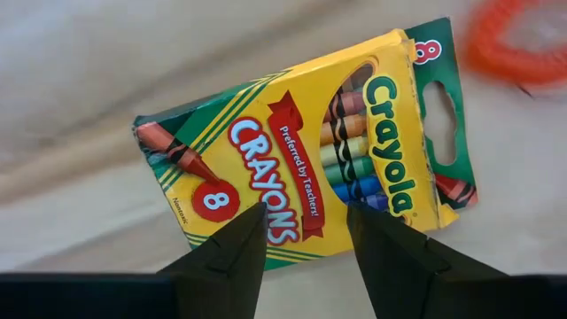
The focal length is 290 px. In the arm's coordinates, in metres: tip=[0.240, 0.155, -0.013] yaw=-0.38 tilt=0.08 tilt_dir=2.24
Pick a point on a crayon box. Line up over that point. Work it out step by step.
Crayon box: at (300, 151)
Where the gripper would land: (312, 212)
Gap right in the image ≈ -0.004 m
Gap up in the image ≈ 0.026 m
Image right, in the arm's axes = (cos(yaw), sin(yaw)) = (cos(-0.38), sin(-0.38)) = (0.929, -0.371)
Image up, in the arm's axes = (-sin(yaw), cos(yaw)) = (0.371, 0.929)
Move = gap right · image right + gap up · image up = -0.004 · (0.929, -0.371) + 0.026 · (0.371, 0.929) = (0.006, 0.026) m
Goal = tip + move = (0.240, 0.155) + (0.006, 0.026) = (0.246, 0.181) m
Length of the move = √(0.006² + 0.026²) = 0.027 m
Lined up to begin with (within 0.02 m)? 0.027 ≥ 0.02, so no
